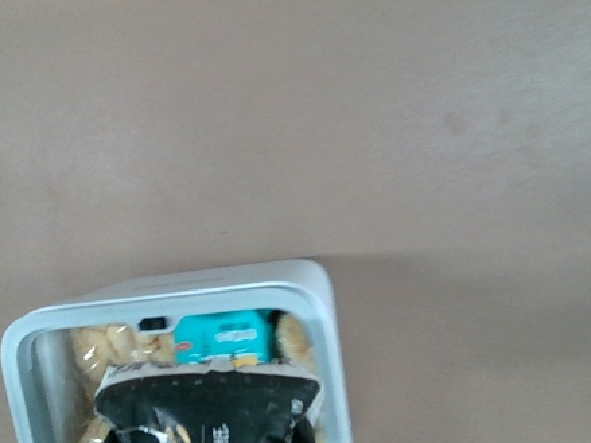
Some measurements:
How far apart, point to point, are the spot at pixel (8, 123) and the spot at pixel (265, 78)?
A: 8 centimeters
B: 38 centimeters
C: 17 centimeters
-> C: 17 centimeters
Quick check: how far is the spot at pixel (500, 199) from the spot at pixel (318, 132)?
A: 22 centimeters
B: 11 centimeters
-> B: 11 centimeters
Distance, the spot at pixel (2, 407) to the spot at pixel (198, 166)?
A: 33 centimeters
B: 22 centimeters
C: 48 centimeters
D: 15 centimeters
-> B: 22 centimeters
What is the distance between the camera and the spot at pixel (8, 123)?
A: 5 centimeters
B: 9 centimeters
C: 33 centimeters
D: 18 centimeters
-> C: 33 centimeters
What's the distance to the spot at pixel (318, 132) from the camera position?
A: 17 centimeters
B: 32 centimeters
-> B: 32 centimeters
